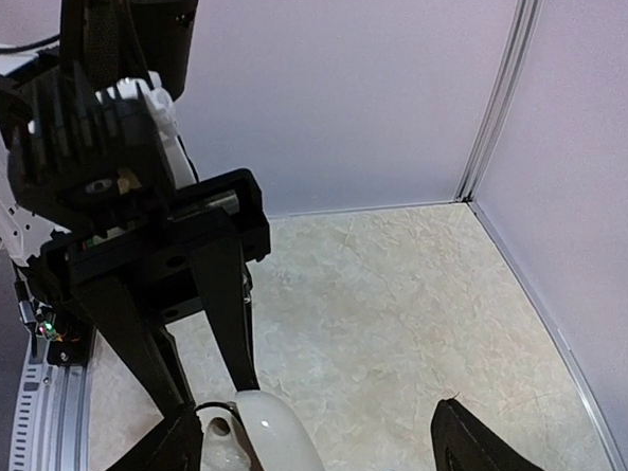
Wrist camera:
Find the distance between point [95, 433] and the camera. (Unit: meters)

0.353 m

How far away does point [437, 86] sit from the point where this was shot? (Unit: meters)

0.578 m

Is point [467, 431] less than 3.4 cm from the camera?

Nope

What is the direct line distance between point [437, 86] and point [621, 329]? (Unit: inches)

19.8 in

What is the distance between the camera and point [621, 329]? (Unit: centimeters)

38.5 cm

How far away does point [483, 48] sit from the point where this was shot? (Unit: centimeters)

53.5 cm

